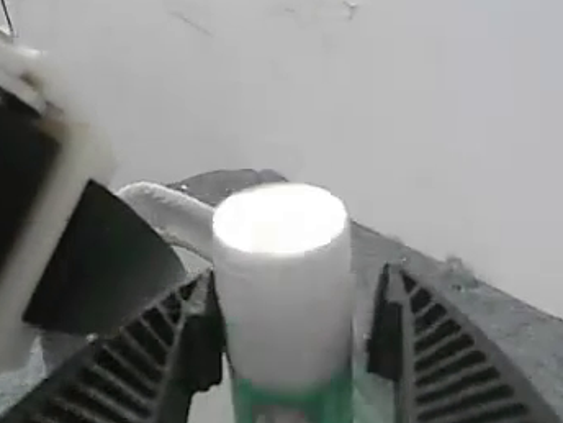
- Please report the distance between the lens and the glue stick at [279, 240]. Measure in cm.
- 11.1 cm from the camera.
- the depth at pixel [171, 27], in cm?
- Roughly 91.6 cm from the viewpoint.
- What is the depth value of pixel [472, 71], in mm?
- It's roughly 560 mm from the lens.
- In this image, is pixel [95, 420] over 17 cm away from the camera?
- no
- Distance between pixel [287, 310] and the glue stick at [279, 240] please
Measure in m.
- Roughly 0.011 m in a straight line.
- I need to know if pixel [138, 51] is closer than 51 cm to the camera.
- no
